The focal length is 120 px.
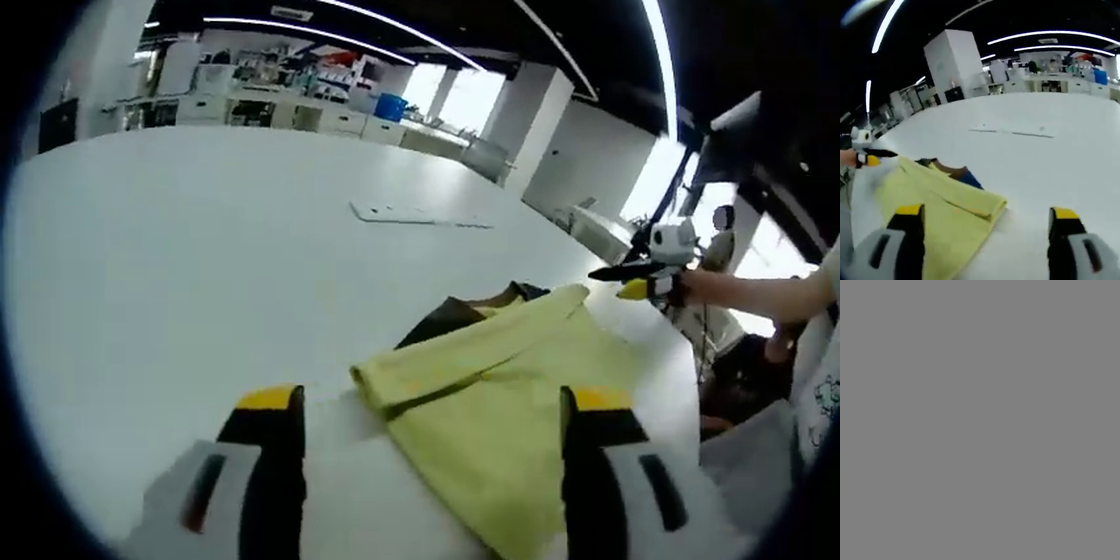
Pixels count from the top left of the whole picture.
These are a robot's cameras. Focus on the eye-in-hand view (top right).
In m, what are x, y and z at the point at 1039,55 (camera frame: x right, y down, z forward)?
(2.789, -4.160, 4.348)

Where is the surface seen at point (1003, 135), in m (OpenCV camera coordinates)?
(0.066, -0.014, 0.340)

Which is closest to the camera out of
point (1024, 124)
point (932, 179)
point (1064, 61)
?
point (932, 179)

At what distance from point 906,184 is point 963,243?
8.54 inches

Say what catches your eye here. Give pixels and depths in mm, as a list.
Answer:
- garment (938, 204): 180 mm
- table (1073, 157): 187 mm

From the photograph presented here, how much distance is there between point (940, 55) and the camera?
235.5 cm

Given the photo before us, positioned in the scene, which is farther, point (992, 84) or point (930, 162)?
point (992, 84)

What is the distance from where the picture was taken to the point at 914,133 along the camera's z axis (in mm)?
661

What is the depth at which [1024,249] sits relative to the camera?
0.09 metres

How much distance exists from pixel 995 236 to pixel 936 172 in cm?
18.8

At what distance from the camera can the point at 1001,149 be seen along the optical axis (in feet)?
0.93

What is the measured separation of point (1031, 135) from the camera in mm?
299

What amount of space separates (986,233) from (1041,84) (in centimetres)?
482.2

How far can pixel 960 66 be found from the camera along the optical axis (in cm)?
238.0

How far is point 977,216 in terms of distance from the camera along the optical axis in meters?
0.14

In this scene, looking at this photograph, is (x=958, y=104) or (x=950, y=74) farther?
(x=950, y=74)

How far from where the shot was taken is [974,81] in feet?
8.99

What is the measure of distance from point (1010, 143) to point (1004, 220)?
0.627 feet
